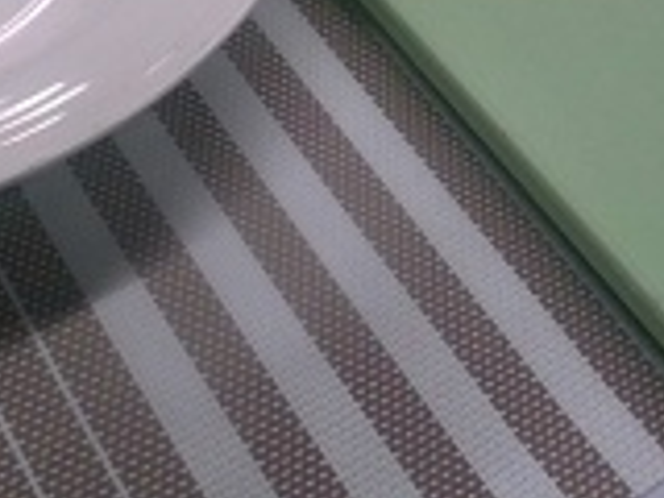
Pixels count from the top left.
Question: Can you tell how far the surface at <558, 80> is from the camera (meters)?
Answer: 0.219 meters.

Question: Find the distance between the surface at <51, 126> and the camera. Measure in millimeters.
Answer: 155 millimeters.

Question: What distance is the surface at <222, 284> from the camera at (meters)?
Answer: 0.182 meters.

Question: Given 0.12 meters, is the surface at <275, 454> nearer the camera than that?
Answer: Nope.

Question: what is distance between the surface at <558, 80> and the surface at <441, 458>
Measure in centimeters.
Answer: 9.8 centimeters.

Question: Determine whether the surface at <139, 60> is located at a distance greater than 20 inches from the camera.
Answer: Nope.

